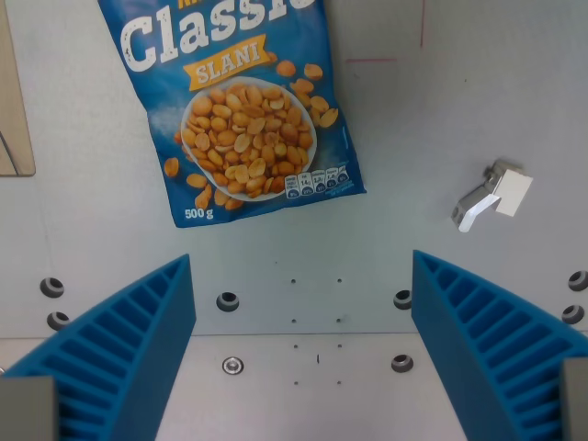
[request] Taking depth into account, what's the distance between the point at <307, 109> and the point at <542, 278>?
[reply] approximately 0.230 m
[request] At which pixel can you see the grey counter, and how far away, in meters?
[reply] <413, 165>, 0.393 m
